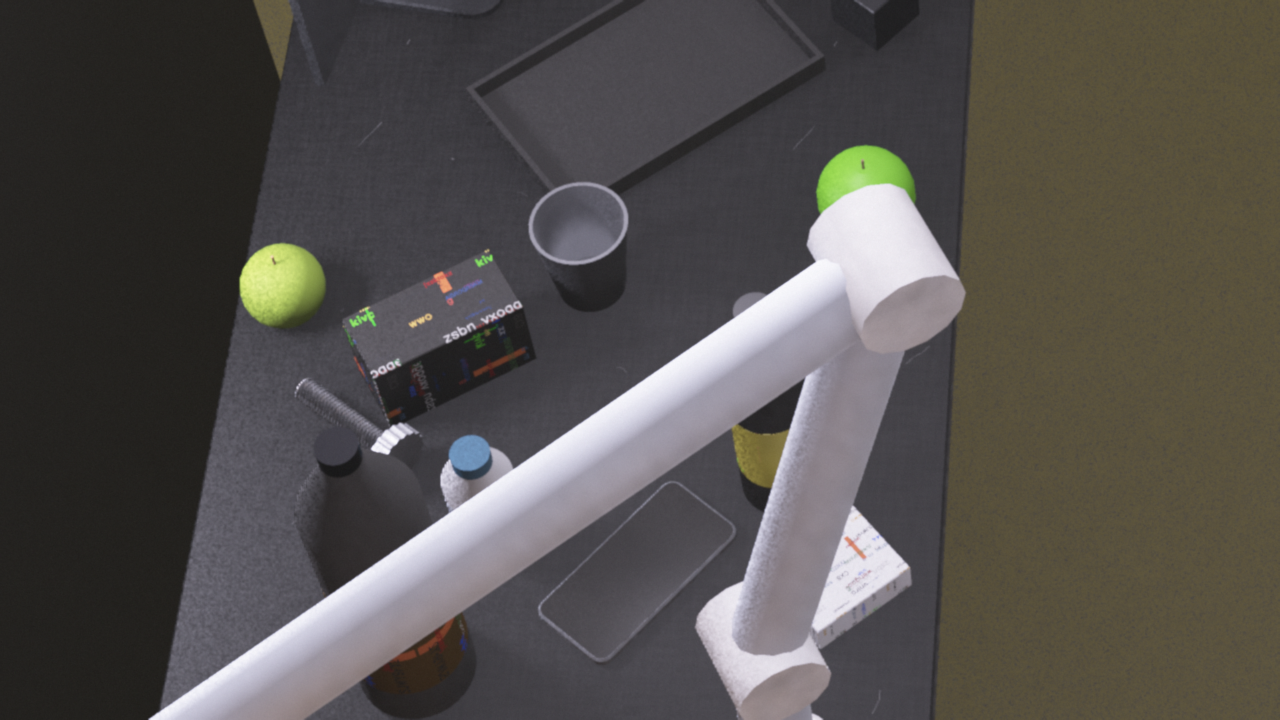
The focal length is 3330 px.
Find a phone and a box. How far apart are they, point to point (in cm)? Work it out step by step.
Phone: pixel (637, 572), depth ~ 245.9 cm
Box: pixel (440, 338), depth ~ 251.3 cm
Difference across the image ~ 22.8 cm
Depth difference = 251.3 - 245.9 = 5.4 cm
Distance = sqrt(difference across the image**2 + depth difference**2) = sqrt(22.8**2 + 5.4**2) = 23.4 cm
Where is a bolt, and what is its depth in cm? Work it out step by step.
Position in the image: (366, 430)
Opposite edges: (295, 393), (420, 452)
Size in the image = sqrt((420 - 295)**2 + (452 - 393)**2) = 138 px
Real size ~ 11.1 cm
Distance = focal length * real size / size in the image = 3330 * 11.1 / 138 = 267.8 cm
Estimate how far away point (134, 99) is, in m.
3.029
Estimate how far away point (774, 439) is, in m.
2.390
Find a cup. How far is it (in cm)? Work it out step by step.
Position in the image: (583, 243)
Opposite edges: (578, 183), (578, 310)
Size in the image = 310 - 183 = 127 px
Real size ~ 9.9 cm
Distance = focal length * real size / size in the image = 3330 * 9.9 / 127 = 259.6 cm
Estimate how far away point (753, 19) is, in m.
2.735
